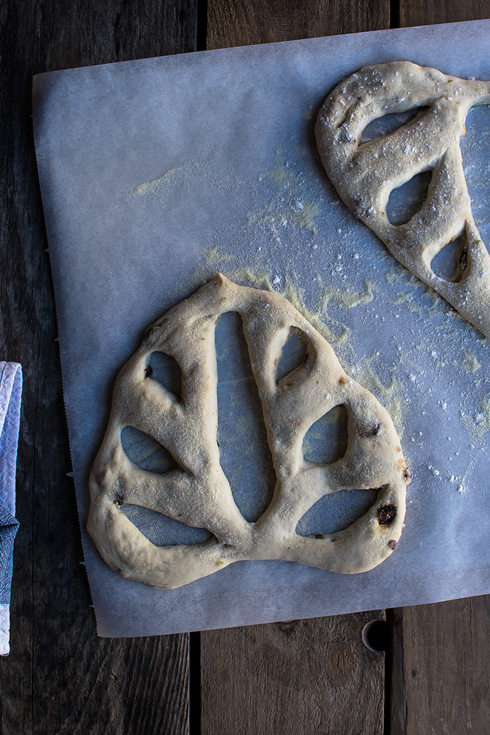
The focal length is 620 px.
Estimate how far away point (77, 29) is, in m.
0.413
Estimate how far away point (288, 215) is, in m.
0.406
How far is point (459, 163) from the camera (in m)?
0.395
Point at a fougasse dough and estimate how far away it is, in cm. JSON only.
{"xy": [203, 451], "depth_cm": 38.7}
